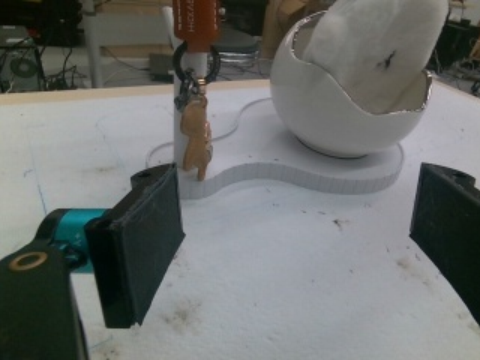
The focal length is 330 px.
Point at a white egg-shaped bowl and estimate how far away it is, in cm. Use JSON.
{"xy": [344, 131], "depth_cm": 24.7}
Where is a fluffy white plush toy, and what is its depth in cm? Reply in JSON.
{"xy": [375, 35], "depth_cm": 22.5}
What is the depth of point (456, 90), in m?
0.621
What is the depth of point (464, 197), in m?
0.081
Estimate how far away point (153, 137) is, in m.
0.290
